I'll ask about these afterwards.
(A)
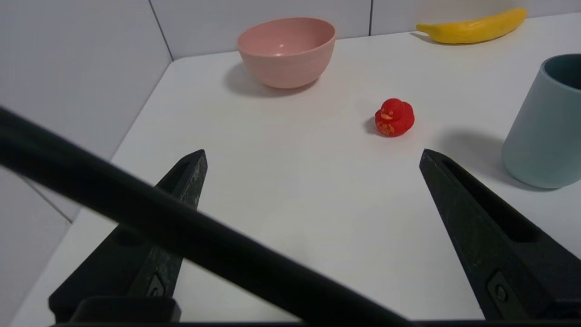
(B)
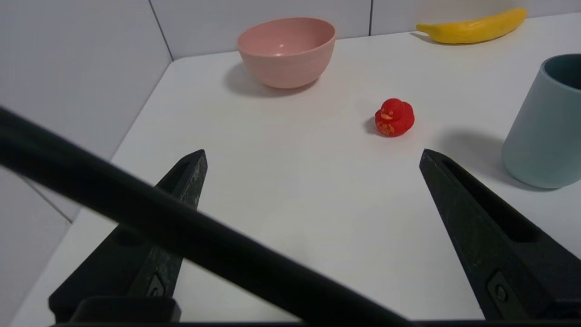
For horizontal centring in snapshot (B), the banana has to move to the left.
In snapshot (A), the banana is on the right.
